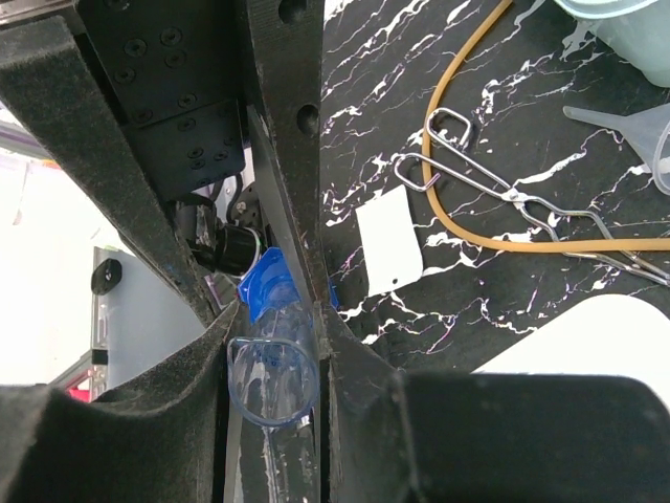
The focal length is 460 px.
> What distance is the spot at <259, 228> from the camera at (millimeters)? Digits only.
580
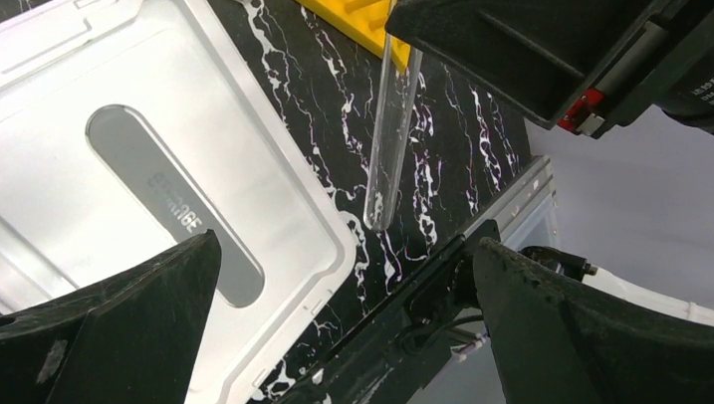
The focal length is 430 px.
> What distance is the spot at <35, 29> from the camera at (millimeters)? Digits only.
231
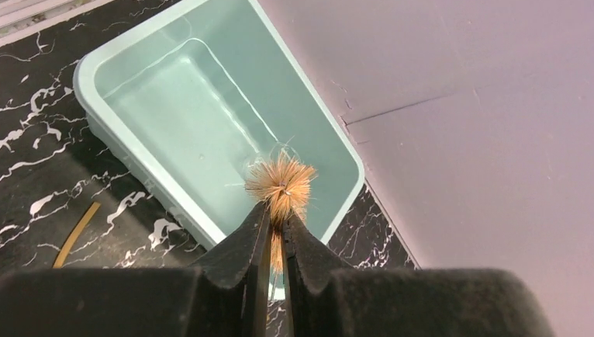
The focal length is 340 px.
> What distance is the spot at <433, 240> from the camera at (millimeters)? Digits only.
704
